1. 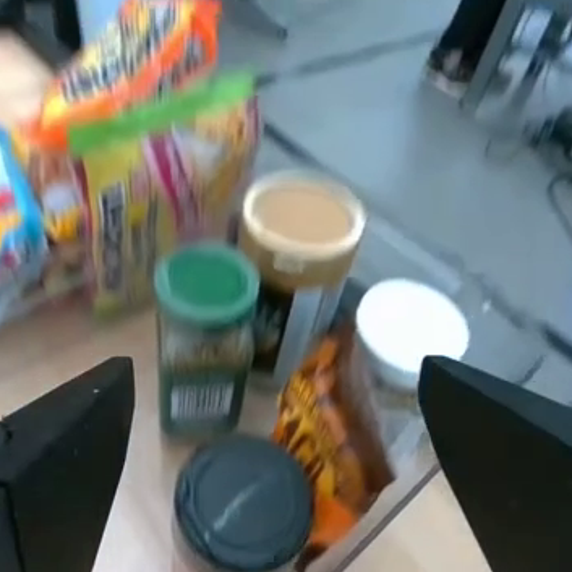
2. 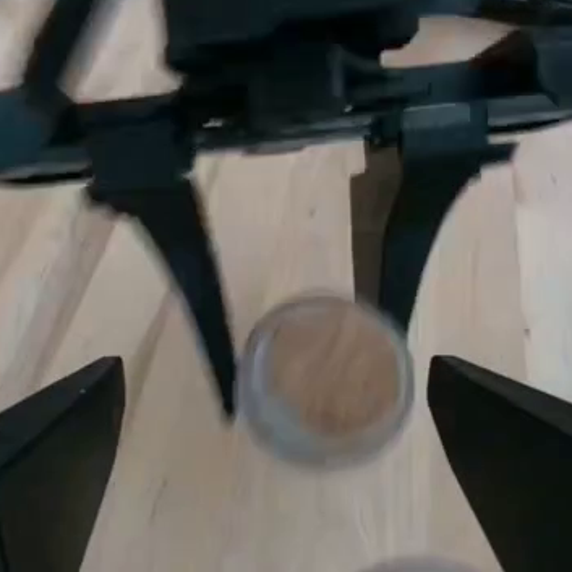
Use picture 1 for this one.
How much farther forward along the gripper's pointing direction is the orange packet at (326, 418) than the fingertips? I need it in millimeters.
~68 mm

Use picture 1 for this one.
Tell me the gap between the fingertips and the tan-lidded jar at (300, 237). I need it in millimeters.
~141 mm

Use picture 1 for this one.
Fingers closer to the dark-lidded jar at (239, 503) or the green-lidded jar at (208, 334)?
the dark-lidded jar

